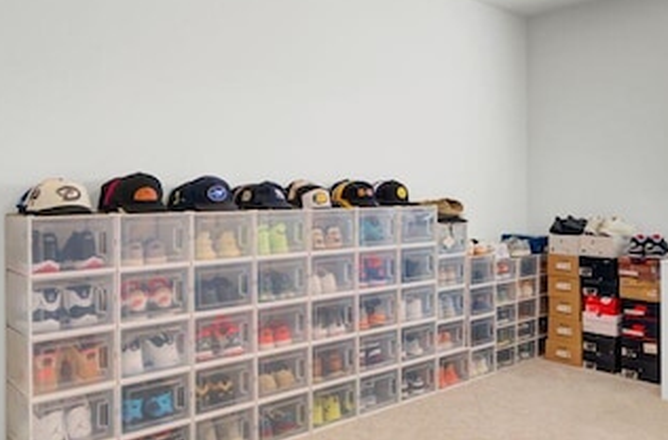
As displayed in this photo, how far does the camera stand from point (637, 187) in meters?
4.33

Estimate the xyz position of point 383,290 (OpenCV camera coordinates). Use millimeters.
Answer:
(285, 386, 3635)

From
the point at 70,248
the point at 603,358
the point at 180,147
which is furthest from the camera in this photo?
the point at 603,358

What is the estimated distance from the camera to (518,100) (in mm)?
5010

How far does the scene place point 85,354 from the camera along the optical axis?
2806mm

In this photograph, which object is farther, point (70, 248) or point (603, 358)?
point (603, 358)

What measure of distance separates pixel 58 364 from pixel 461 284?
88.6 inches

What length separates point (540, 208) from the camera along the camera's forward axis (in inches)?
198

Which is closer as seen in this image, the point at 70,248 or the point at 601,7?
the point at 70,248

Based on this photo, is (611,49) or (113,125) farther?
(611,49)

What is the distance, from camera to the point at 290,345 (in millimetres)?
3287

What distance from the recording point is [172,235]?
301 centimetres

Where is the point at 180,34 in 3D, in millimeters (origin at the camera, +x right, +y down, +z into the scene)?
(-718, -898, 3375)

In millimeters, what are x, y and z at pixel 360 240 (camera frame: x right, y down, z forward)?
(156, 106, 3565)

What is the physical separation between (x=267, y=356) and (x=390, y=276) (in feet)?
2.69

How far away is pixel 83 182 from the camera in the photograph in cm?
313

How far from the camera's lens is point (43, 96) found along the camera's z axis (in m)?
3.02

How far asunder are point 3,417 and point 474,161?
125 inches

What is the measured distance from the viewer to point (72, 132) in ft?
10.2

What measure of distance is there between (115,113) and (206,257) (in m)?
0.78

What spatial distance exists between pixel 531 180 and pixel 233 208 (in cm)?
279

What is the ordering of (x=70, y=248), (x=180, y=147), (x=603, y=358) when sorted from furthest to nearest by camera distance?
(x=603, y=358)
(x=180, y=147)
(x=70, y=248)

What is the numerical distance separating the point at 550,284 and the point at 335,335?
5.82 ft
